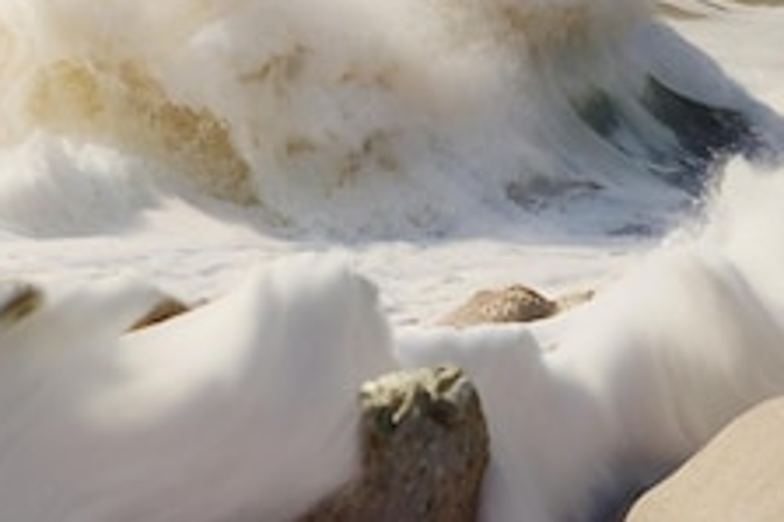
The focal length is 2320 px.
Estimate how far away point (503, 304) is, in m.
5.107
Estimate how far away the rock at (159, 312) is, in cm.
258.6
